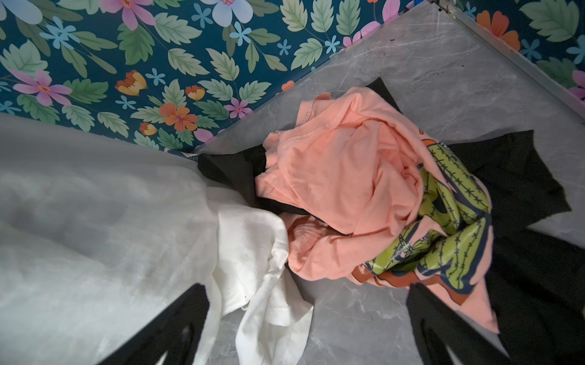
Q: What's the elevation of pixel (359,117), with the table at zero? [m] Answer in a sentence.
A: It's 0.082 metres up.
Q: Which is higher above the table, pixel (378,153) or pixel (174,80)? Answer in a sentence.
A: Pixel (174,80) is higher.
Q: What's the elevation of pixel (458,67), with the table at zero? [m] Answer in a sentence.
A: It's 0.000 metres up.
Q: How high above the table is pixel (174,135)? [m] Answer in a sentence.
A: It's 0.044 metres up.
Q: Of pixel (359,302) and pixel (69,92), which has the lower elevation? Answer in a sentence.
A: Pixel (359,302) is lower.
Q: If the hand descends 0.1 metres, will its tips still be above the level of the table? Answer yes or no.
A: yes
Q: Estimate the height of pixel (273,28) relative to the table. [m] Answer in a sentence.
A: It's 0.097 metres up.
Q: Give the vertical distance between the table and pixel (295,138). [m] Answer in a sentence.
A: Its height is 0.097 metres.
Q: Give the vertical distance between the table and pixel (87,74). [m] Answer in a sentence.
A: It's 0.221 metres up.
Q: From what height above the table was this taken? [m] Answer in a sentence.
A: The camera is at 0.289 metres.
